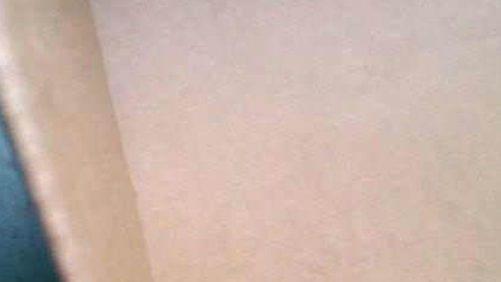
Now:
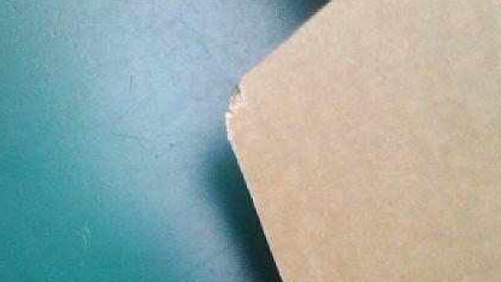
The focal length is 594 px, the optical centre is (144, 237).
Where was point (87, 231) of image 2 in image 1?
out of view
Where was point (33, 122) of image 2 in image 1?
out of view
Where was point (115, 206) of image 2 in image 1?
out of view
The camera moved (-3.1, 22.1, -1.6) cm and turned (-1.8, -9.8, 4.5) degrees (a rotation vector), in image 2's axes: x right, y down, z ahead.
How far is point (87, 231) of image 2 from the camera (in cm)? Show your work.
Same point in image 1: out of view, so can't triangulate
Estimated depth ≈ 25.4 cm
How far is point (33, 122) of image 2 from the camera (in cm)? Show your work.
Same point in image 1: out of view, so can't triangulate
Estimated depth ≈ 25.5 cm
